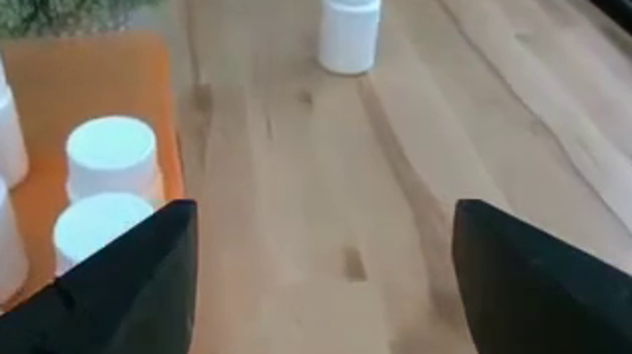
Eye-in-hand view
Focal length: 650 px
Find the depth of the point at x=214, y=240. Answer in cm. Digits only.
=> 32.6
How far off is the point at x=580, y=125 from whoever took this picture (cm)? Digits only.
=> 42.8
which one closer to camera, the point at x=375, y=188 or the point at x=147, y=19?
=> point at x=375, y=188
The point at x=282, y=81 or the point at x=310, y=157: which one is nearer the camera?
=> point at x=310, y=157
What distance is the point at x=371, y=103 from the camera at (cm)? Digits only.
=> 43.2
Next, the distance between the point at x=147, y=19 and the point at x=282, y=81. Answer in cm. Digits only.
=> 13.7
Tell me the distance between the point at x=371, y=103 and the point at x=310, y=157. Answer in cm. Digits only.
=> 7.4
